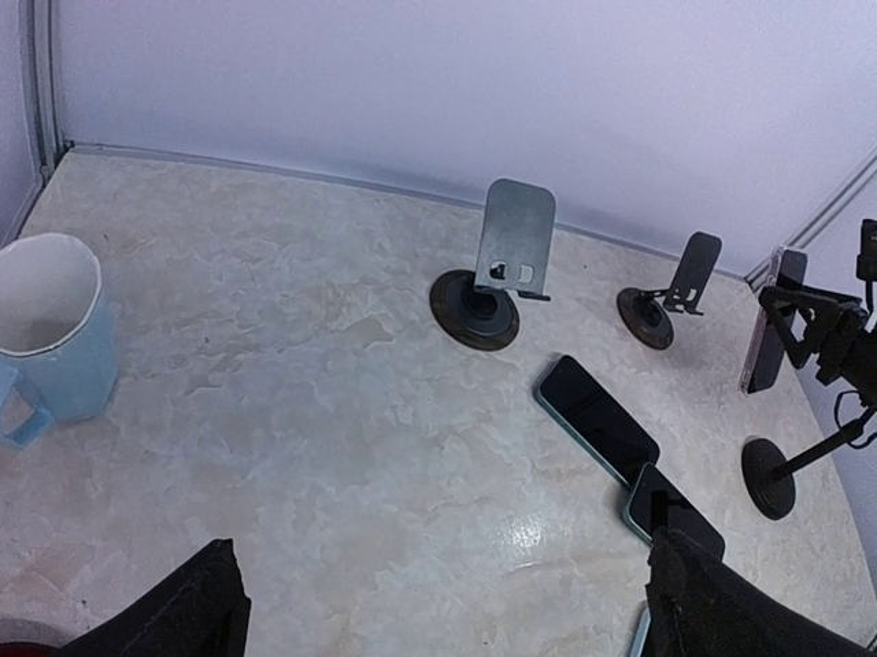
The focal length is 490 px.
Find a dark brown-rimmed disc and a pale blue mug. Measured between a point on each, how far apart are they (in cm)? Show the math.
Dark brown-rimmed disc: pixel (483, 320), depth ~ 45.4 cm
Pale blue mug: pixel (59, 366), depth ~ 19.6 cm
Offset across the image ~ 23.8 cm
Depth offset = 45.4 - 19.6 = 25.8 cm
Distance = sqrt(offset across the image**2 + depth offset**2) = sqrt(23.8**2 + 25.8**2) = 35.1 cm
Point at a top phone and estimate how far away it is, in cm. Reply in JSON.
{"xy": [567, 393], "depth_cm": 44.3}
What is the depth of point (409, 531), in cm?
31.9
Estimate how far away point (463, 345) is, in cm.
43.9
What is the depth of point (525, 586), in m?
0.324
